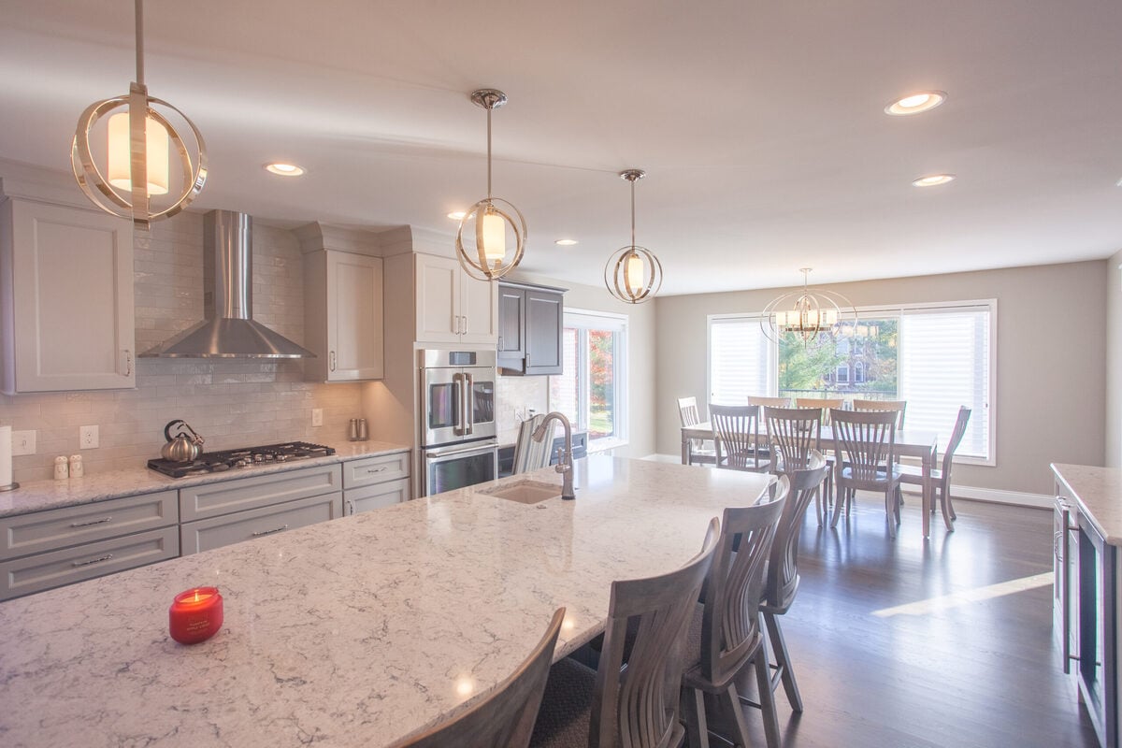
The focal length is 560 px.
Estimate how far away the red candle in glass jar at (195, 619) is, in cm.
113.6
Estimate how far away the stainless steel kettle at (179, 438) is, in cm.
307.8
